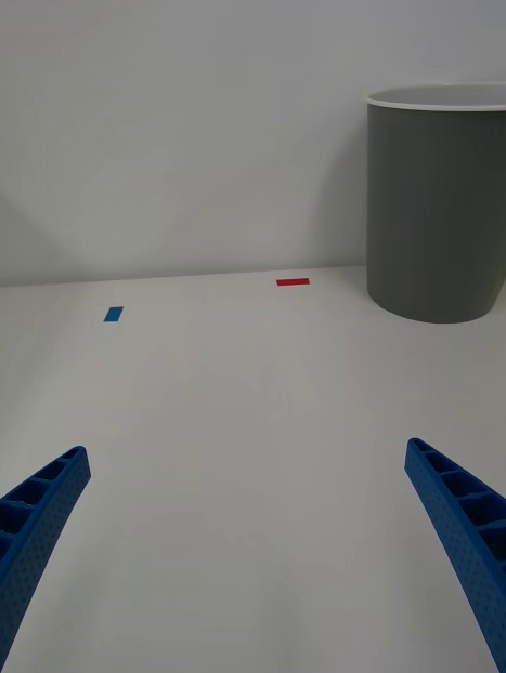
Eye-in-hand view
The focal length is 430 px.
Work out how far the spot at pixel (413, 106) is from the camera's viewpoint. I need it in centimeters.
approx. 37.6 cm
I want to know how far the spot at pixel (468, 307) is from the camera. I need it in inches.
approx. 19.0 in
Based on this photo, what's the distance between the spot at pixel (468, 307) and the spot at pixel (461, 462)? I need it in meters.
approx. 0.219 m
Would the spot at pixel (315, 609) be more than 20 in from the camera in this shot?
no
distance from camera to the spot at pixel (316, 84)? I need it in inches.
approx. 20.0 in
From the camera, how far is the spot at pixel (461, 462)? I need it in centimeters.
approx. 32.9 cm
